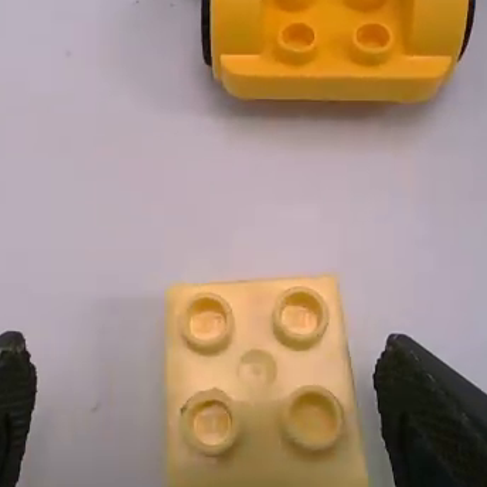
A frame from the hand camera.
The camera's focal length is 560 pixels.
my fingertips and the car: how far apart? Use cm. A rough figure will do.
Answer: 8
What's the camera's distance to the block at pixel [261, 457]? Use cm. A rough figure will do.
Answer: 9
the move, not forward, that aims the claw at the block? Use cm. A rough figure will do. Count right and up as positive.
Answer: [1, -1]
